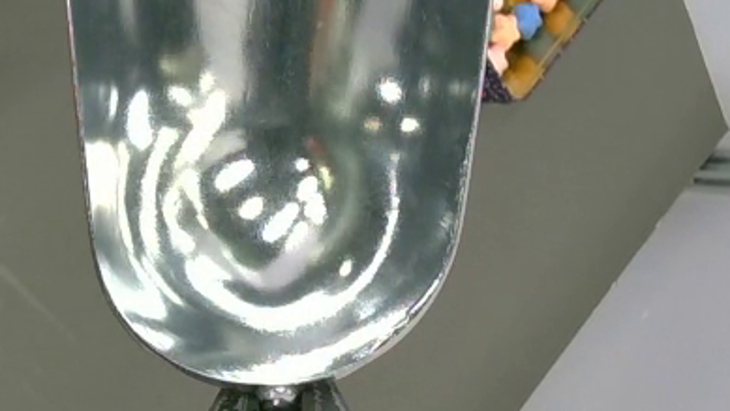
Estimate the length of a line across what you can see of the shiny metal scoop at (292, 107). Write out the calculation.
True size ≈ 6.8 cm
Edge pixels: (79, 107), (477, 107)
Size in the image = 477 − 79 = 398 px
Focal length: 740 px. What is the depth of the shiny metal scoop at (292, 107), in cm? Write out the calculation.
Distance = focal length × true size / size in the image = 740 × 6.8 / 398 = 12.6 cm
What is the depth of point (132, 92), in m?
0.126
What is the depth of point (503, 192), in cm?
52.1
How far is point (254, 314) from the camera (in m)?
0.126
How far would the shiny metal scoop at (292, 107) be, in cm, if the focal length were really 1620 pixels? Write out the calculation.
Distance = focal length × true size / size in the image = 1620 × 6.8 / 398 = 27.7 cm
